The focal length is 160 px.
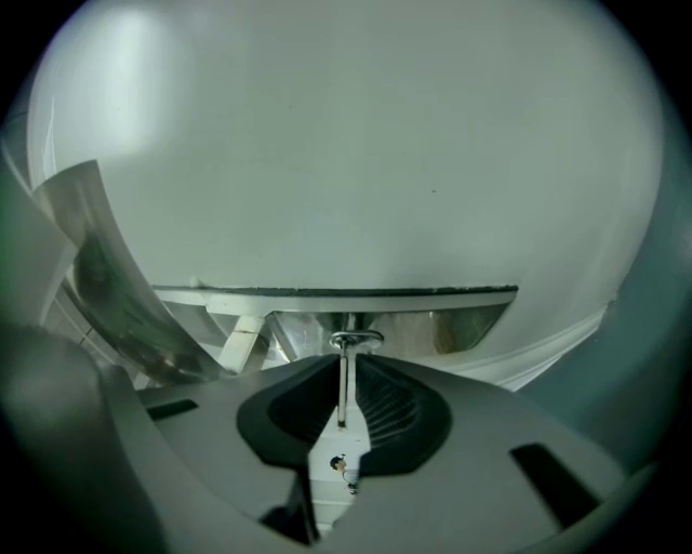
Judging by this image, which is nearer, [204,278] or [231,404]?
[231,404]

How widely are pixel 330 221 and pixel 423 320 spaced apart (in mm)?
94

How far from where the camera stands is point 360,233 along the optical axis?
7.1 cm

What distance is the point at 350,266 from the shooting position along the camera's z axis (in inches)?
3.22

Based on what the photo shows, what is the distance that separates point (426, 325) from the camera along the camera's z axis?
11.1 cm

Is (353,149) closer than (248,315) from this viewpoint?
Yes

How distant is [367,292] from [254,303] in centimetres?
6.6

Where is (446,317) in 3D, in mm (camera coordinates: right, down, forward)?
(74, 32, 109)

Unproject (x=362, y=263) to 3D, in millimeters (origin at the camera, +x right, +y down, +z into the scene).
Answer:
(8, -5, 80)

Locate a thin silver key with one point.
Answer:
(343, 393)

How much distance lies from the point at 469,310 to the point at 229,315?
15.5 cm

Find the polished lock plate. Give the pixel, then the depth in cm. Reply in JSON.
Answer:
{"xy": [460, 326], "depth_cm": 10.1}

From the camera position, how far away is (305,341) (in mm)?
119

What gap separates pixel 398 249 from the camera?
0.076m

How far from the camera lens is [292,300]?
87mm

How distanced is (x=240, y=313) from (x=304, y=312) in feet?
0.140

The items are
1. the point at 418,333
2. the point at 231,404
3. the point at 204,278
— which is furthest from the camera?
the point at 418,333

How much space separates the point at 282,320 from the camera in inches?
3.77

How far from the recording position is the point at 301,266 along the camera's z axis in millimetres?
82
